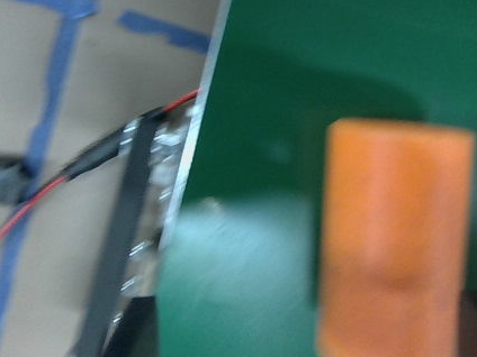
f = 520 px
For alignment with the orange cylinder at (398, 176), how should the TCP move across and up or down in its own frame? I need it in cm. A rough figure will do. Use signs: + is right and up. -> [3, 4]
